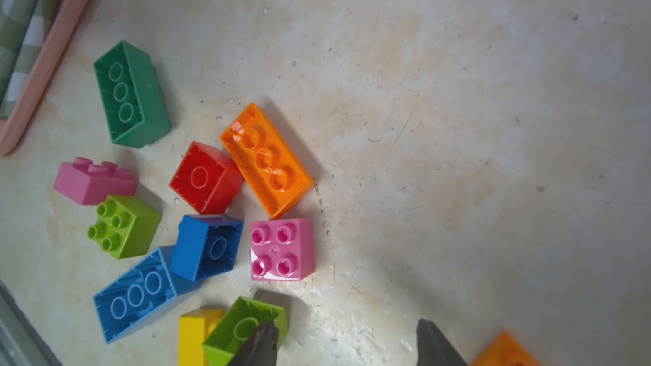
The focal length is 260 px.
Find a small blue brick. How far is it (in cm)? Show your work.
Pixel: (207, 245)
Edge pixels: (177, 241), (235, 254)
Size in the image = √((235 − 177)² + (254 − 241)²) = 59 px
Real size ≈ 3.5 cm
Depth = focal length × real size ÷ size in the image = 260 × 3.5 ÷ 59 = 15.4 cm
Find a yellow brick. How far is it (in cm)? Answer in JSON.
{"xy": [202, 319], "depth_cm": 15.9}
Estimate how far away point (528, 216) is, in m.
0.129
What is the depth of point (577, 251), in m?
0.122
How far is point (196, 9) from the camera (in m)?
0.198
